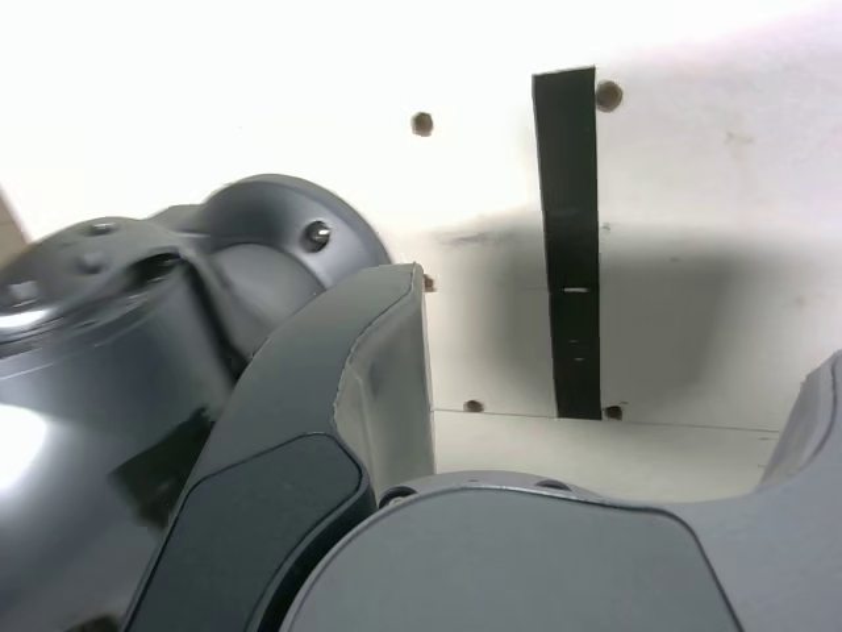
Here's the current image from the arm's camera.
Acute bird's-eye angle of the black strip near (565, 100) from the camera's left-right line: 79°
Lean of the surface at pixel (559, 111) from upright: 90°
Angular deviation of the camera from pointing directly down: 36°
